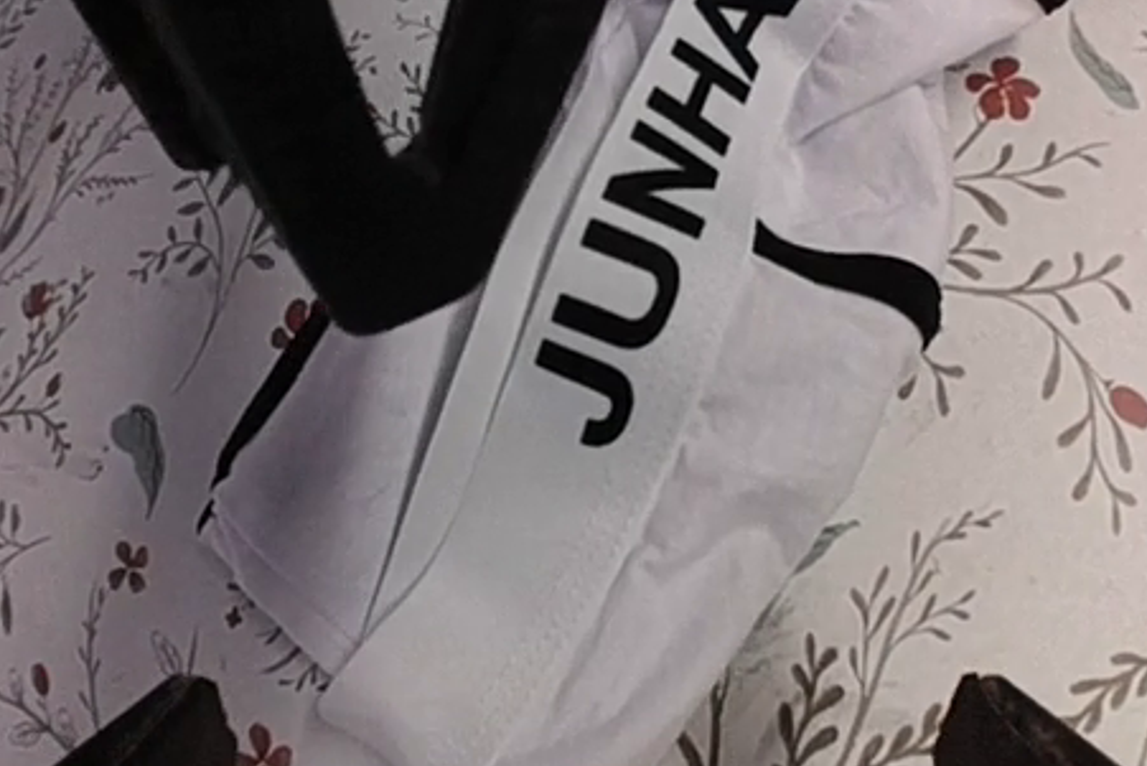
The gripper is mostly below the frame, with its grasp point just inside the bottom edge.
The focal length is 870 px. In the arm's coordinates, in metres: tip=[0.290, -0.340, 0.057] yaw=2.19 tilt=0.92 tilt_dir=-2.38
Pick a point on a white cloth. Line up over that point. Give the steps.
White cloth: at (542, 762)
Spot straight below the gripper: (632, 726)
Error right in the image ≈ -0.015 m
Error up in the image ≈ -0.005 m
Image right, in the arm's axes = (cos(yaw), sin(yaw)) = (cos(2.19), sin(2.19)) = (-0.580, 0.814)
Image up, in the arm's axes = (-sin(yaw), cos(yaw)) = (-0.814, -0.580)
Move = error right × image right + error up × image up = -0.015 × (-0.580, 0.814) + (-0.005) × (-0.814, -0.580) = (0.013, -0.009) m
Target = tip + move = (0.290, -0.340) + (0.013, -0.009) = (0.303, -0.349) m
Length of the move = √(0.013² + (-0.009)²) = 0.016 m
Lined up already (within 0.02 m)? 0.016 < 0.02, so yes
